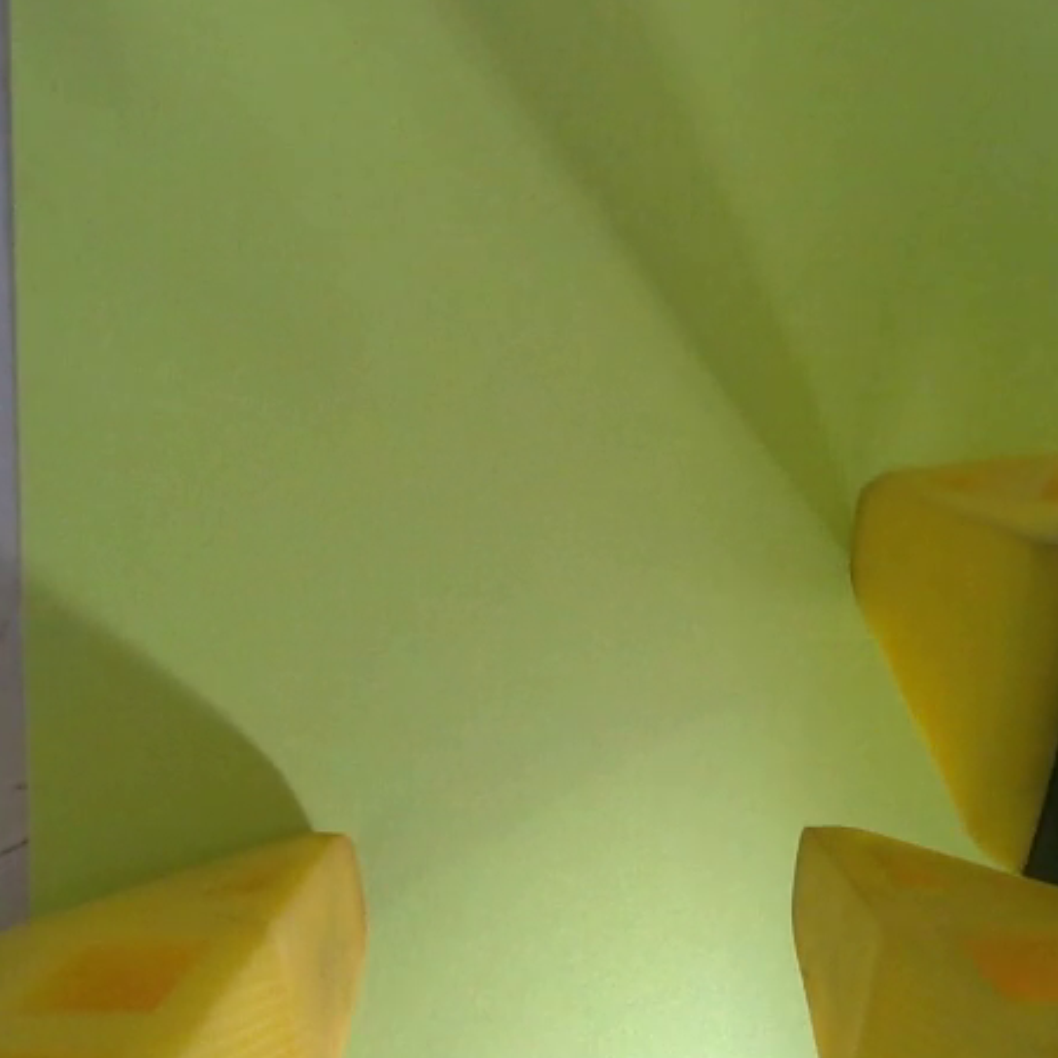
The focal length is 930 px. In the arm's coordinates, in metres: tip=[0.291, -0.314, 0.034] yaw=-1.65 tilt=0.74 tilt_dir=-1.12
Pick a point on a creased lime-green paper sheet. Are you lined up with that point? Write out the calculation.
Creased lime-green paper sheet: pixel (491, 312)
Spot straight below the gripper: (496, 834)
Gap right in the picture ~ 0.000 m
Gap up in the picture ~ 0.056 m
Picture right, in the arm's axes = (cos(yaw), sin(yaw)) = (cos(-1.65), sin(-1.65)) = (-0.079, -0.997)
Picture up, in the arm's axes = (-sin(yaw), cos(yaw)) = (0.997, -0.079)
Move = gap right * picture right + gap up * picture up = 0.000 * (-0.079, -0.997) + 0.056 * (0.997, -0.079) = (0.056, -0.004) m
Target = tip + move = (0.291, -0.314) + (0.056, -0.004) = (0.347, -0.318) m
Length of the move = sqrt(0.056**2 + (-0.004)**2) = 0.056 m
Lined up (within 0.02 m)? 0.056 >= 0.02, so no
